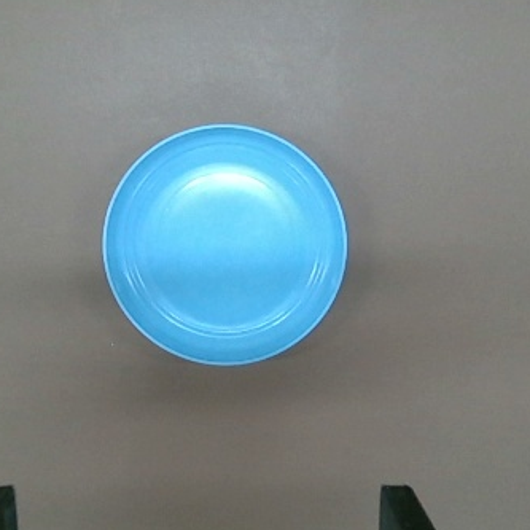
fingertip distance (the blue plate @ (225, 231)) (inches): 14.3
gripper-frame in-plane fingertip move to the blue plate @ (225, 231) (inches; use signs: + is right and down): [-0.1, -2.4]
